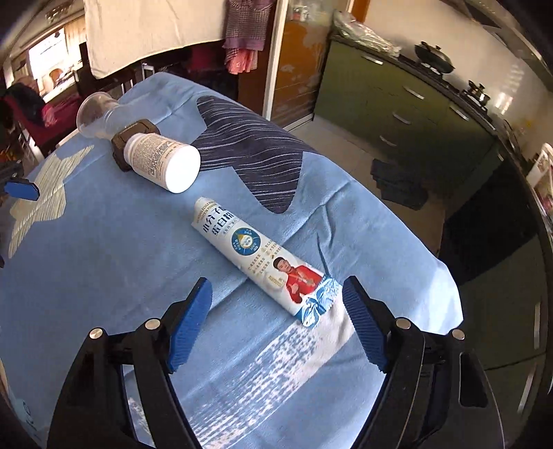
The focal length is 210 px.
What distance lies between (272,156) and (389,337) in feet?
0.576

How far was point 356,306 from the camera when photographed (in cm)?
9.4

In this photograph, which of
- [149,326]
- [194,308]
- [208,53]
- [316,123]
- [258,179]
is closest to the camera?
[149,326]

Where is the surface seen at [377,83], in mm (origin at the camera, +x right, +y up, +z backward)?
(680, 951, -1033)

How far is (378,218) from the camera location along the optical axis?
0.539 ft

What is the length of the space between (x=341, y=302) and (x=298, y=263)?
0.043 metres

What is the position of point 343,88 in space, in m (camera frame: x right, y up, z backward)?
(0.495, 0.997, -1.228)

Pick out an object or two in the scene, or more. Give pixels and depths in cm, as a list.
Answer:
- blue tablecloth (103, 262): 13.6 cm

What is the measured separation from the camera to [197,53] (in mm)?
987

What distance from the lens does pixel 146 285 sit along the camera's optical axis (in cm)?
13.5

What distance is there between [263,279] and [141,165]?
0.152 m

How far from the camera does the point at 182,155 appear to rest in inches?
6.60

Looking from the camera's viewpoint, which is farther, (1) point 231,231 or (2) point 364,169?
(2) point 364,169

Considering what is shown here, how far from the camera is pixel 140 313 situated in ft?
0.403

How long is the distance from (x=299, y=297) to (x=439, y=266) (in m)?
0.134

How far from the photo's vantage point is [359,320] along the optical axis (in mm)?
88

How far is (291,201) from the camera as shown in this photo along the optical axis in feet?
0.574

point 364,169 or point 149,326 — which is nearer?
point 149,326
